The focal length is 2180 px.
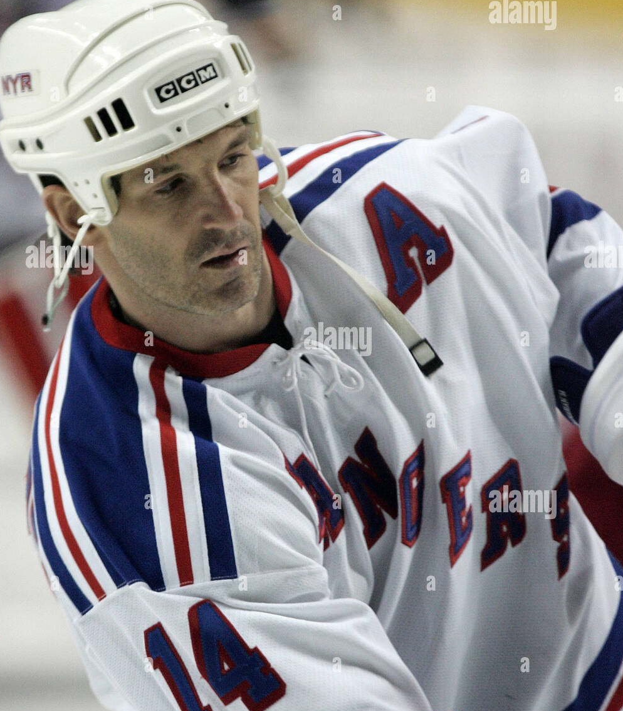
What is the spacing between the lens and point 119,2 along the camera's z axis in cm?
179

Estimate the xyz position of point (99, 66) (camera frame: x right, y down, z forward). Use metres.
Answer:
(-0.17, -0.23, 1.74)

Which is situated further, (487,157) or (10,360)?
(10,360)

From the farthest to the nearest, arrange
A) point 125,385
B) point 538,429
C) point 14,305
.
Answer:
1. point 14,305
2. point 538,429
3. point 125,385

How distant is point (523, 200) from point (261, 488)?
60cm

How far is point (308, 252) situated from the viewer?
79.2 inches

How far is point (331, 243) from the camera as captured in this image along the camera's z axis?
2032 millimetres

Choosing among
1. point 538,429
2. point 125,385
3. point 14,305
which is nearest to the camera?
point 125,385

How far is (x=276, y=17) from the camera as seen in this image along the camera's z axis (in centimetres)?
469

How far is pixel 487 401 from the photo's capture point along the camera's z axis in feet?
6.99

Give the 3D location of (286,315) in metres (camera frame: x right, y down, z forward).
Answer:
(-0.02, -0.04, 1.96)

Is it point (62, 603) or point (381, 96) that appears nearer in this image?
point (62, 603)

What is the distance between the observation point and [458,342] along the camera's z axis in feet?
6.84

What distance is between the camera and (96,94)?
1733 mm

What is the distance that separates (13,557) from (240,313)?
219cm

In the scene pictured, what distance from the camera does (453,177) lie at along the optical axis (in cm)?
215

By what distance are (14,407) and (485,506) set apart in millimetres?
2562

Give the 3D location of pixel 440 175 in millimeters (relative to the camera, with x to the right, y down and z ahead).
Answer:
(126, -176, 2129)

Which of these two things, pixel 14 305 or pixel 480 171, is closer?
pixel 480 171

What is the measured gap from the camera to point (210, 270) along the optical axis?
179cm

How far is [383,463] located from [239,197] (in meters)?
0.32

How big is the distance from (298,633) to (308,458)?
220 millimetres

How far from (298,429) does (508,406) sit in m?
0.30
